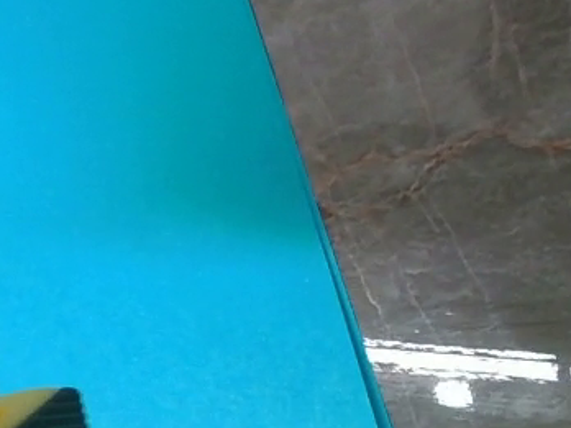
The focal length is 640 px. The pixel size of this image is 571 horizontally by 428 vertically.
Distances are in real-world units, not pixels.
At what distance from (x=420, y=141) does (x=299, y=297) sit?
0.039 meters

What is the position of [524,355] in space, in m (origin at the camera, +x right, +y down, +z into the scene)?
(0.041, 0.024, 0.109)

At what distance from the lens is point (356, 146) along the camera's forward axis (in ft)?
0.361

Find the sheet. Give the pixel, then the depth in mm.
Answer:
[82, 120], 131 mm

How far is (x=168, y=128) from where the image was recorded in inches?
4.89

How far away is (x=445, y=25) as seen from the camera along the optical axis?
0.323 feet

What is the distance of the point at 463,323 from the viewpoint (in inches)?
4.40

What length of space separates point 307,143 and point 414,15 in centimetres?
2.9

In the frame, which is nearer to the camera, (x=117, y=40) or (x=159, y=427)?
(x=117, y=40)

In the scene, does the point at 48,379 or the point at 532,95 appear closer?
the point at 532,95

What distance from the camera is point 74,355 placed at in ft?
0.497

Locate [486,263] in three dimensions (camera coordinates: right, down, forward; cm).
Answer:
(3.4, 0.8, 10.7)

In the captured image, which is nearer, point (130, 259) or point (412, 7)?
point (412, 7)

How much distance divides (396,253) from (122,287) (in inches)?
2.41

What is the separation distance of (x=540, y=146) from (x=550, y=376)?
0.132 ft

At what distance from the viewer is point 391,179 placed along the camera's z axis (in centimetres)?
10.9

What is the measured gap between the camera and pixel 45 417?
8.7cm

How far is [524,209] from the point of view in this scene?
102 millimetres
